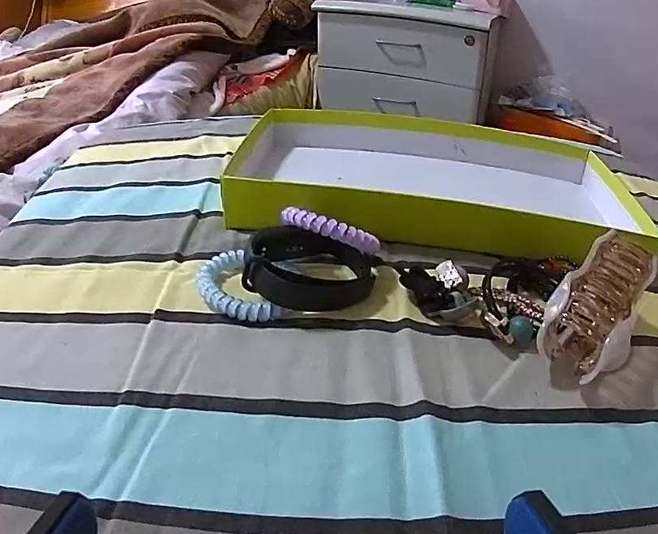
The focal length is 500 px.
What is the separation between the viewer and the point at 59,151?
576 mm

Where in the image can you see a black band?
[309,282]

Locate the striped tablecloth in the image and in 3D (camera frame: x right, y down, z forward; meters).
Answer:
[306,443], at (-0.008, 0.064, 0.174)

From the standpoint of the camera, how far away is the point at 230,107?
95.2 centimetres

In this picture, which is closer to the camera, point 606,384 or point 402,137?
point 606,384

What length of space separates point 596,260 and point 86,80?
1008mm

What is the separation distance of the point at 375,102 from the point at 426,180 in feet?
2.716

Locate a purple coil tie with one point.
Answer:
(329, 227)

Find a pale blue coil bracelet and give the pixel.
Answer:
(222, 300)

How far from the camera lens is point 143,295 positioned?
0.244 m

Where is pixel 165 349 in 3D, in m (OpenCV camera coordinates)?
(-0.073, 0.036, 0.211)

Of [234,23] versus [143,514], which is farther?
[234,23]

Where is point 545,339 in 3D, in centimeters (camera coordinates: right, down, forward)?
(9.3, 2.8, 19.8)

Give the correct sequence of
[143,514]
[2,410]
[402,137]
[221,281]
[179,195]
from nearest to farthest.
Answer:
[143,514] → [2,410] → [221,281] → [179,195] → [402,137]

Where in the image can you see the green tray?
(435, 217)

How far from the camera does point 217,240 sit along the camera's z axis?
286 millimetres

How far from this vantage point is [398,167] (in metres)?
0.384

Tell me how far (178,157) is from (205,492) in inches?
12.16

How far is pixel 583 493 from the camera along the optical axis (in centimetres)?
15.7

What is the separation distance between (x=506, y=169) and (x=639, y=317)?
0.629 feet

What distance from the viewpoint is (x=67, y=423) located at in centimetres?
17.3

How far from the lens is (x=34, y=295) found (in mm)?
242
